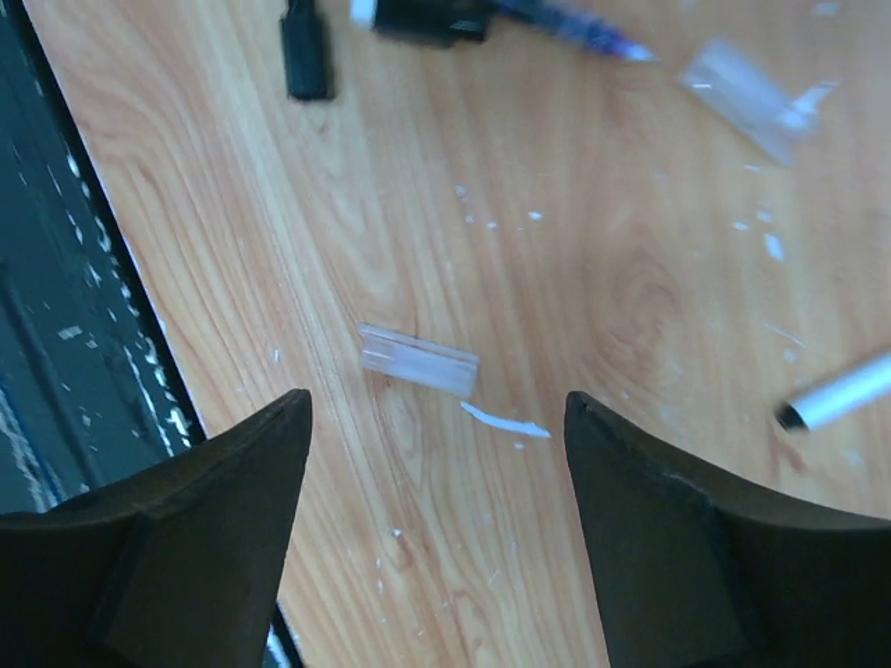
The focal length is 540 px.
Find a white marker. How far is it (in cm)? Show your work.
Location: (865, 383)
Endpoints: (831, 380), (847, 413)
Size in pixels = sqrt((847 - 831)**2 + (413 - 380)**2) = 37 px
True size ~ 1.1 cm
Distance = focal length * true size / size in pixels = 540 * 1.1 / 37 = 16.1 cm
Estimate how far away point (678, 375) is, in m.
0.187
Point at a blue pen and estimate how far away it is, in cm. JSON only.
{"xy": [582, 28], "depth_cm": 15.7}
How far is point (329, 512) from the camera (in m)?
0.209
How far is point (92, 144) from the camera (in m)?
0.182
